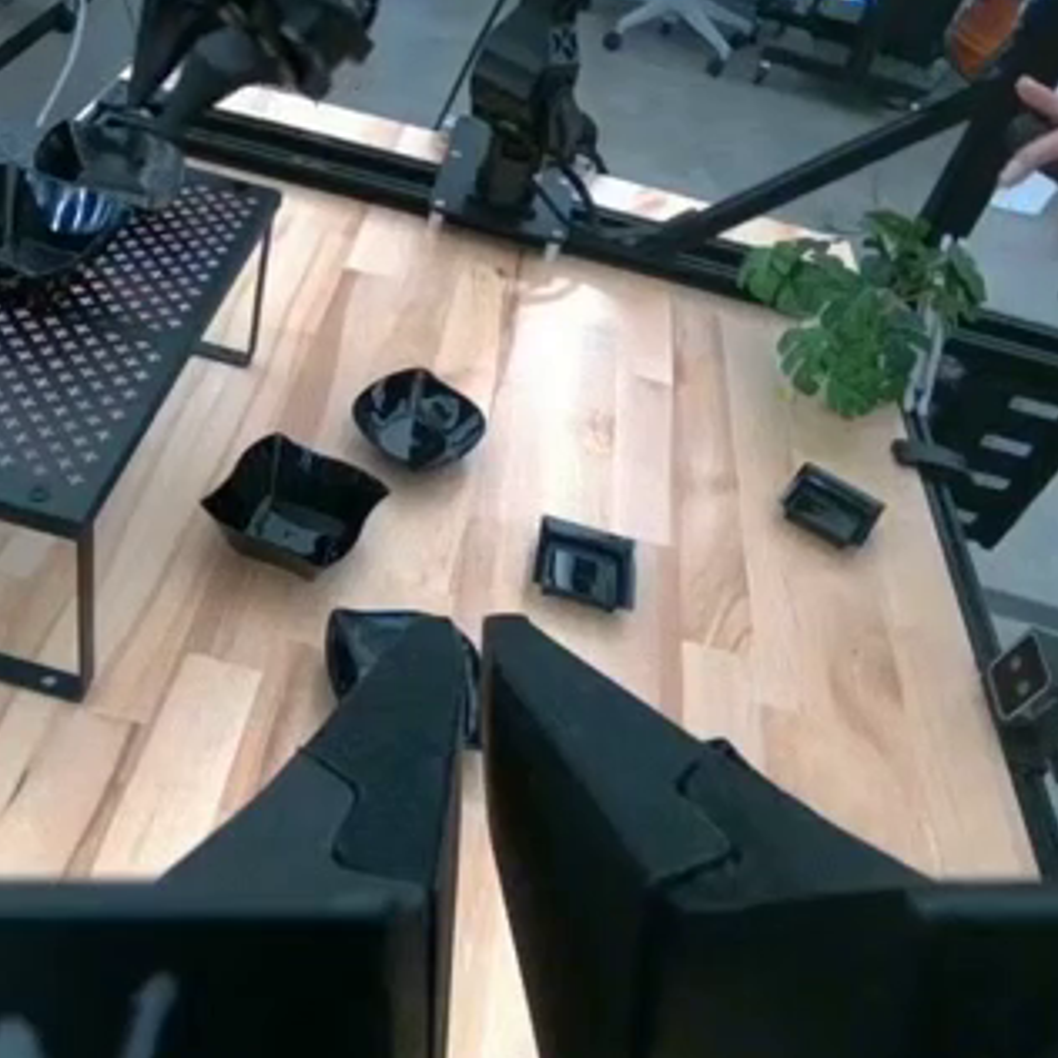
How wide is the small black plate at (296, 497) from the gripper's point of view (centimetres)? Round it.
8 cm
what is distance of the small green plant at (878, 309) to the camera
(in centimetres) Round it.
81 cm
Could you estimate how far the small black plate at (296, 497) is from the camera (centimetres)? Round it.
64 cm
